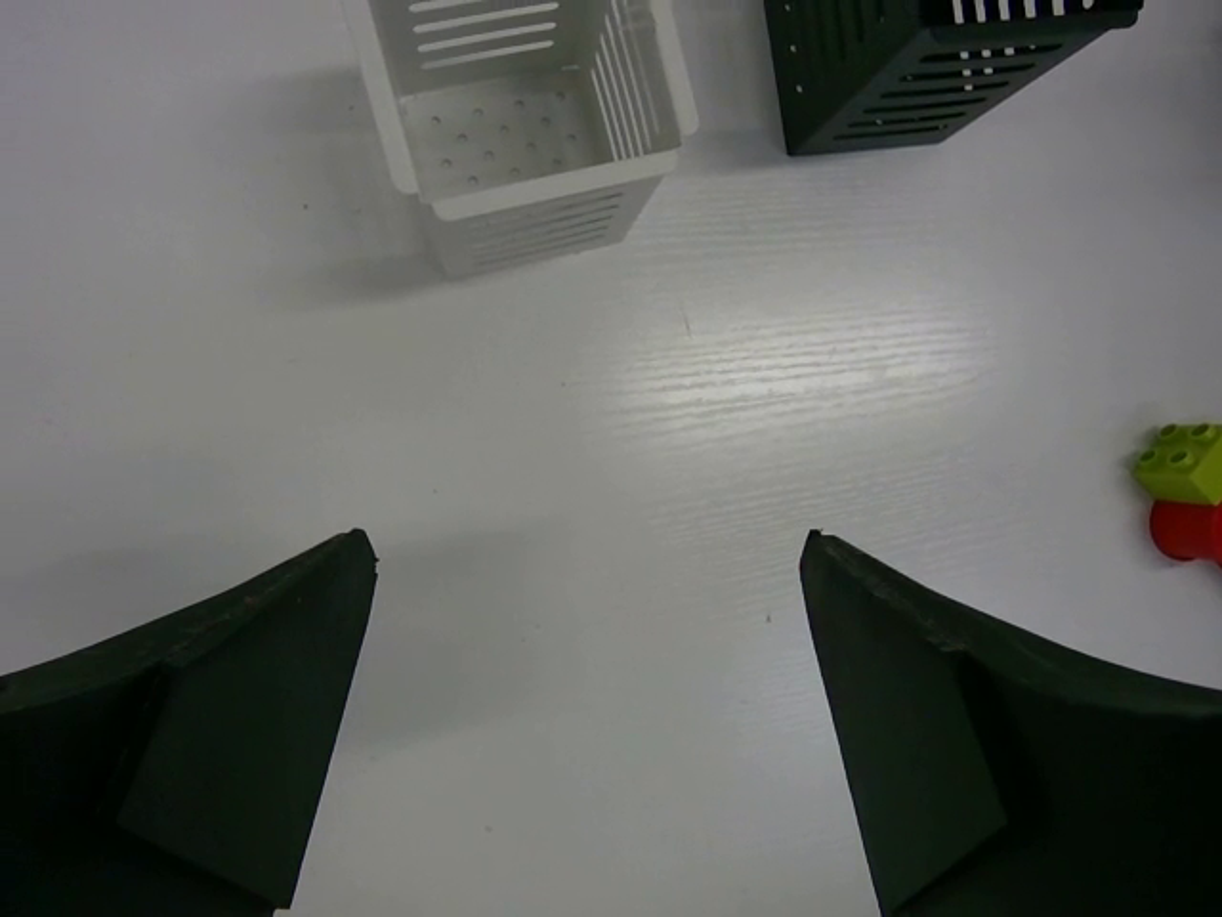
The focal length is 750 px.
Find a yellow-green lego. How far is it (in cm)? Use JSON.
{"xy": [1177, 469], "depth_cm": 32.8}
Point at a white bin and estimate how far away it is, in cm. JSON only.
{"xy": [531, 119], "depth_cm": 30.0}
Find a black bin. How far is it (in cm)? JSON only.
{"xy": [875, 75], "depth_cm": 24.4}
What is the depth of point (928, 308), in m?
0.33
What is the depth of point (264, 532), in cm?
29.2
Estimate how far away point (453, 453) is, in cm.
30.2
